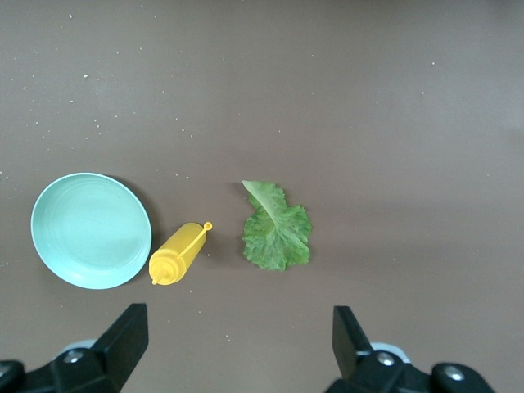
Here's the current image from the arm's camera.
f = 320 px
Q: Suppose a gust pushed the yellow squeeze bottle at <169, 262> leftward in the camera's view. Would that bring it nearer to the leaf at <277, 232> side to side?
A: no
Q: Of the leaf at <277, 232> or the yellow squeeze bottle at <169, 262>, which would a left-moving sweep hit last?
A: the yellow squeeze bottle
